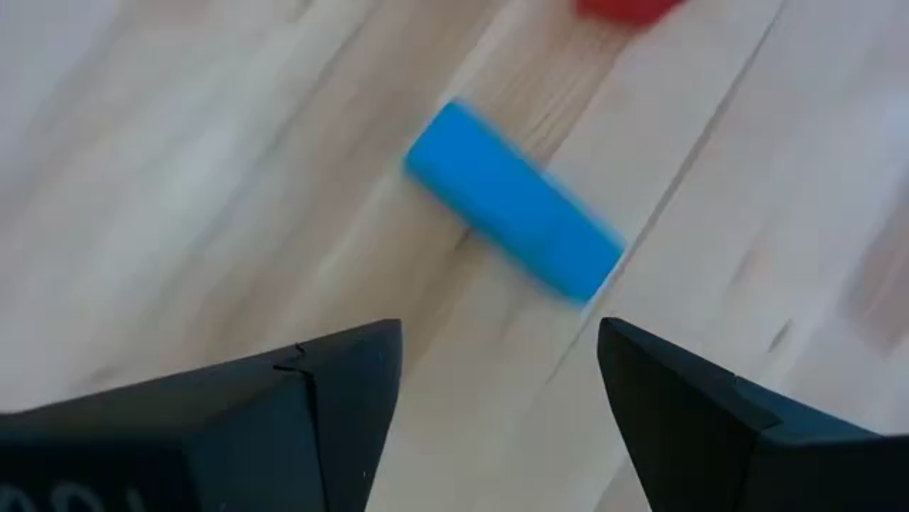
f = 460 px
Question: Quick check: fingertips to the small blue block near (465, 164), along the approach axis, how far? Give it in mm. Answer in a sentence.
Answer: Counting only the direction the gripper points, the small blue block near (465, 164) is ahead of the jaw tips by 46 mm.

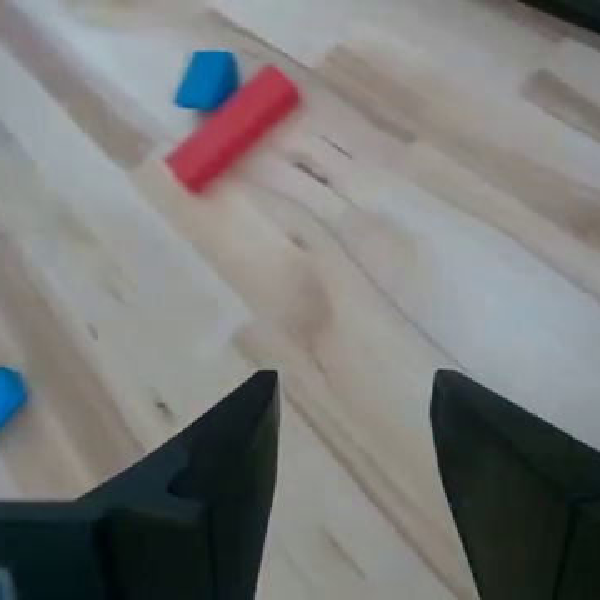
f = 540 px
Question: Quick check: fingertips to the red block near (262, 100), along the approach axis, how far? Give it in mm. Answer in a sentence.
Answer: Counting only the direction the gripper points, the red block near (262, 100) is ahead of the jaw tips by 255 mm.

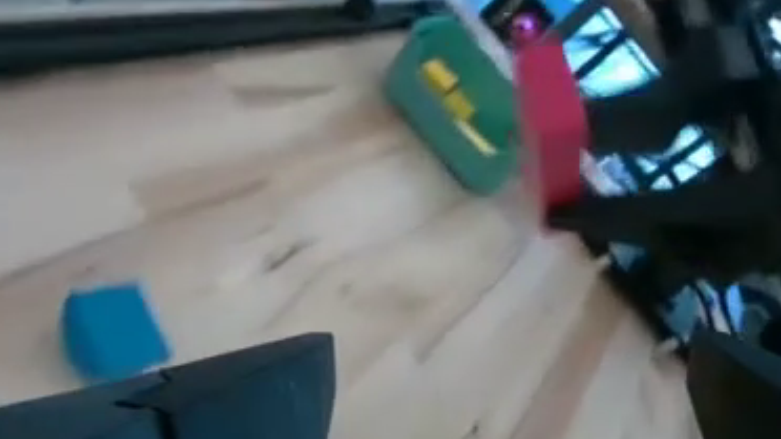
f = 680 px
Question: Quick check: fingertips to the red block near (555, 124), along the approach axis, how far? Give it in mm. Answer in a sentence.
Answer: Counting only the direction the gripper points, the red block near (555, 124) is ahead of the jaw tips by 93 mm.

